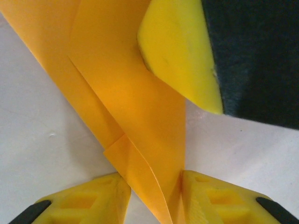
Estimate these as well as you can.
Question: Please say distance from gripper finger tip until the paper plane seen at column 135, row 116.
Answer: Distance is 3.6 centimeters.

